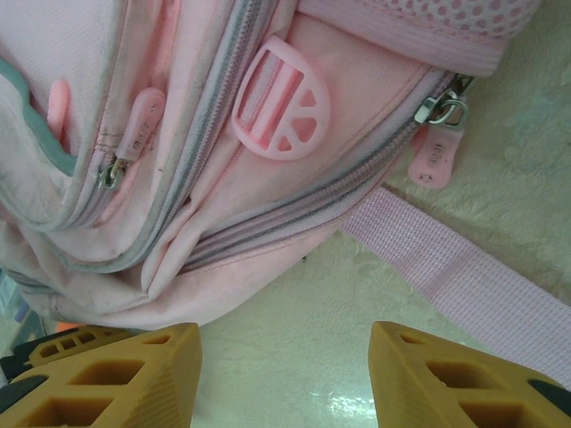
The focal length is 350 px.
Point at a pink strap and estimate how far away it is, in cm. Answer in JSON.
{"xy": [508, 314], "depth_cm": 11.9}
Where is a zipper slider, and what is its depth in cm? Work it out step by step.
Position in the image: (147, 111)
Edges: (110, 189), (157, 89)
Size in the image = sqrt((157 - 110)^2 + (189 - 89)^2) = 110 px
Physical size: about 4.6 cm
Depth = focal length * physical size / size in the image = 350 * 4.6 / 110 = 14.6 cm
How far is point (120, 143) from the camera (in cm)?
13.9
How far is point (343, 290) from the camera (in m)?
0.156
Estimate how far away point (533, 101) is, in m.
0.107
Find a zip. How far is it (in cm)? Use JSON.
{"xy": [282, 220], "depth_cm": 13.1}
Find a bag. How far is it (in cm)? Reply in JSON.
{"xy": [191, 143], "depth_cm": 13.0}
